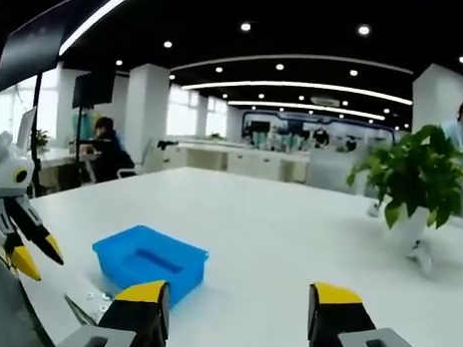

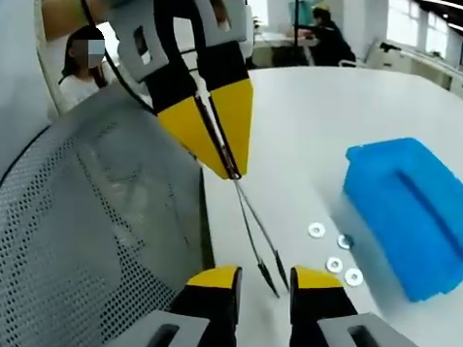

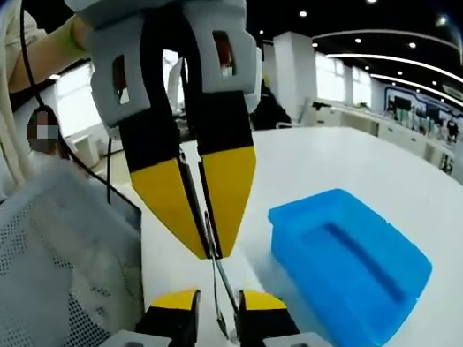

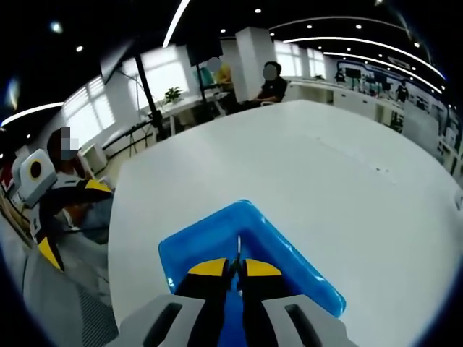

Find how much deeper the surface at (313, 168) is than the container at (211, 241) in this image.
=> 4.1 inches
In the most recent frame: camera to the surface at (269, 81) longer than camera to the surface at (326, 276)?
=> yes
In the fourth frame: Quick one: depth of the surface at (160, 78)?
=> 108.9 inches
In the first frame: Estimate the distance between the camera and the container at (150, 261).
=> 13.6 inches
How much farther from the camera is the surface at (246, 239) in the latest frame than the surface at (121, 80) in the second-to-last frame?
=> 5.1 inches
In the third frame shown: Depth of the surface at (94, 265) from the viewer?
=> 5.2 inches
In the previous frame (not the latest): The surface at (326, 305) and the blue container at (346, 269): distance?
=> 2.8 inches
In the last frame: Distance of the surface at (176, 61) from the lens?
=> 105.9 inches
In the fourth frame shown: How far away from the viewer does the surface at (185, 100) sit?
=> 84.7 inches
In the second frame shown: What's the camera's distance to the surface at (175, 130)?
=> 3.7 inches
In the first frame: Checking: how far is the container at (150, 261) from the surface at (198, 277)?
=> 4.3 inches
